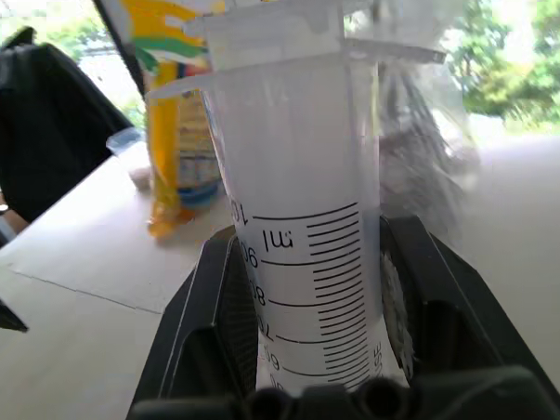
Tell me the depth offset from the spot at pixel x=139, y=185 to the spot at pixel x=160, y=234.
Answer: About -12.5 centimeters.
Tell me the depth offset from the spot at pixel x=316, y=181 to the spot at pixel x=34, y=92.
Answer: About 82.0 centimeters.
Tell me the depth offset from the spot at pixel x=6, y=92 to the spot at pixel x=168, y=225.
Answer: About -35.2 centimeters.
